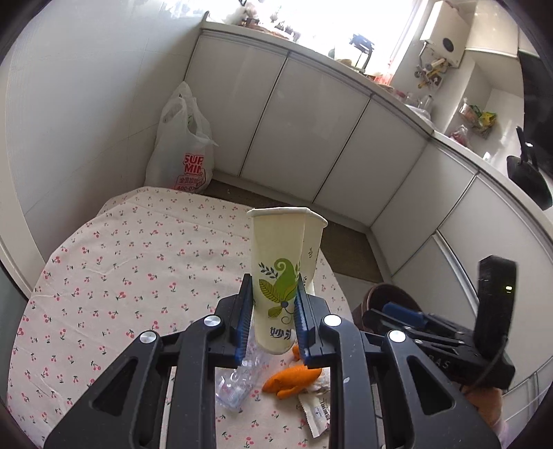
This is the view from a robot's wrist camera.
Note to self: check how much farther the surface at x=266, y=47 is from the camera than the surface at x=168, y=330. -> 0.369 metres.
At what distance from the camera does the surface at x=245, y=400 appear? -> 0.223 metres.
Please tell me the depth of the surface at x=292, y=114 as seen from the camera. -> 0.818 metres.
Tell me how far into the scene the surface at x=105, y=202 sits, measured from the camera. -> 0.535 metres.
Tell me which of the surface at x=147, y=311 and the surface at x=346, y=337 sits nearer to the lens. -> The surface at x=346, y=337.
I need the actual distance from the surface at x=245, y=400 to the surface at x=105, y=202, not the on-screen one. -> 0.679 metres.
